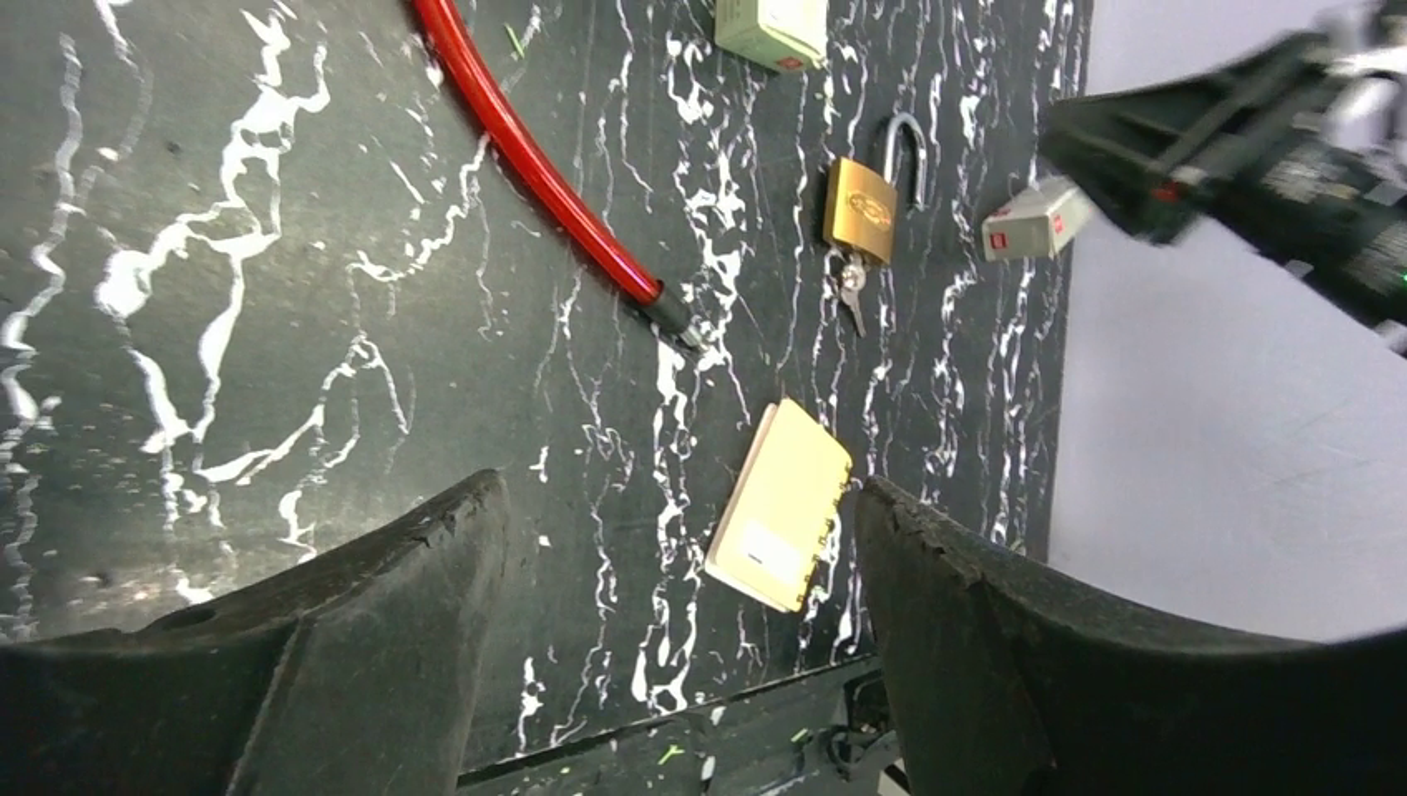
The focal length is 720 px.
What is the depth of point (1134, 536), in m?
0.70
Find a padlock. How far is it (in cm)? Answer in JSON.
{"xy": [861, 199], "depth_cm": 44.6}
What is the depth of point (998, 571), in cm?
9.1
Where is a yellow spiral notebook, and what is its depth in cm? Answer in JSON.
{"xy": [774, 526], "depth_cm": 41.3}
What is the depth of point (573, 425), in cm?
32.8
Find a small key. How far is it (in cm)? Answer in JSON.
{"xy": [851, 274], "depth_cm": 46.5}
